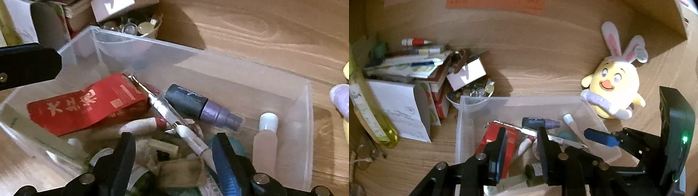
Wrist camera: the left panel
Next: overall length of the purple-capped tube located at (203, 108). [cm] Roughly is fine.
Somewhere around 9 centimetres.
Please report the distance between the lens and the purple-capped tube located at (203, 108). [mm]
Roughly 218 millimetres from the viewpoint.
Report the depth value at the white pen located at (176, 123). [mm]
Approximately 199 millimetres.
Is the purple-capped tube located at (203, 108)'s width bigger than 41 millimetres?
nope
